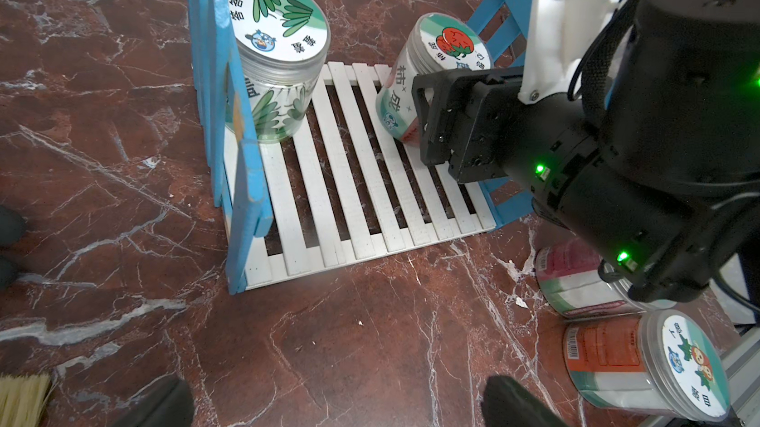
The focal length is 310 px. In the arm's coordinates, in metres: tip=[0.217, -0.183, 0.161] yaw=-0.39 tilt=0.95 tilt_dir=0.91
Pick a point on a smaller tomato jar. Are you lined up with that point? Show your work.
Smaller tomato jar: pixel (443, 46)
Spot straight below the gripper: (265, 380)
Gap right in the image ≈ 0.117 m
Gap up in the image ≈ 0.250 m
Image right, in the arm's axes = (cos(yaw), sin(yaw)) = (cos(-0.39), sin(-0.39)) = (0.925, -0.380)
Image up, in the arm's axes = (-sin(yaw), cos(yaw)) = (0.380, 0.925)
Move = gap right × image right + gap up × image up = 0.117 × (0.925, -0.380) + 0.250 × (0.380, 0.925) = (0.203, 0.187) m
Goal = tip + move = (0.217, -0.183) + (0.203, 0.187) = (0.420, 0.004) m
Distance to move = √(0.203² + 0.187²) = 0.276 m
Lined up (within 0.02 m)? 0.276 ≥ 0.02, so no
